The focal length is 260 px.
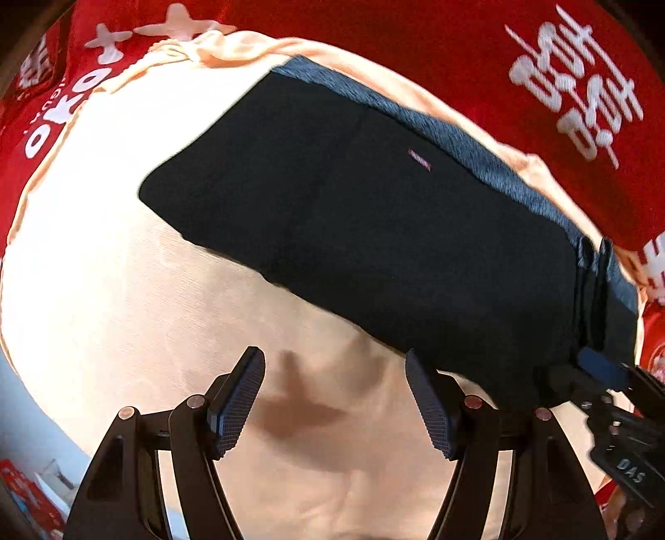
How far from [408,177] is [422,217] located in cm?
3.0

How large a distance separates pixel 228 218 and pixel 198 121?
0.10m

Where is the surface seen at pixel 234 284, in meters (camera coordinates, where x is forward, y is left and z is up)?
(0.140, 0.056, -0.002)

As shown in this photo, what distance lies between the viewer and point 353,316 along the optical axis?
144mm

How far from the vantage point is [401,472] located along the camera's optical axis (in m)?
0.14

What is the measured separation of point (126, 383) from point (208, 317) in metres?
0.08

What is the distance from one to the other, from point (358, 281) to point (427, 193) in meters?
0.08

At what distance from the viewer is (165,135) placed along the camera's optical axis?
147 mm

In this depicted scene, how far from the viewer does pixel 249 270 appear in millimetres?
143

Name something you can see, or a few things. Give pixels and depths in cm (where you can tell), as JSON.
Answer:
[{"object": "red box", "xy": [25, 490]}, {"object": "cream cloth", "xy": [104, 270]}, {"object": "blue-grey heathered waistband", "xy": [478, 154], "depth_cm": 16.8}, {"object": "dark navy pants", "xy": [374, 224], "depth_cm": 14.9}]

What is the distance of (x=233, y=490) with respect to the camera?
11.6 centimetres

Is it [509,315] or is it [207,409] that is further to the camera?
[509,315]

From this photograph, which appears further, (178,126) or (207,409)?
(178,126)

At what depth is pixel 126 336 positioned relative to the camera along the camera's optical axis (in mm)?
124

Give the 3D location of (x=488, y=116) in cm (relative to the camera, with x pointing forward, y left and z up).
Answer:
(19.2, -16.5, 17.5)

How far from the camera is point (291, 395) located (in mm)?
135

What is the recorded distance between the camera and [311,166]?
0.491 ft
